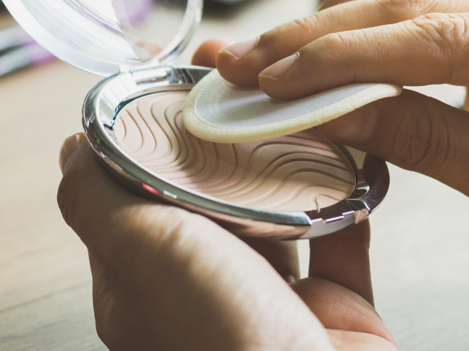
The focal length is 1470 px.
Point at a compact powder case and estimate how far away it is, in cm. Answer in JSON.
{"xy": [143, 94], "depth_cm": 39.3}
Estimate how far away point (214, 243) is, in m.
0.32
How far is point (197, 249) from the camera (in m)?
0.32
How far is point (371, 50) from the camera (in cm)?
34.5
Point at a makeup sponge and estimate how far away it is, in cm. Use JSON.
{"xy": [268, 112], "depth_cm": 35.1}
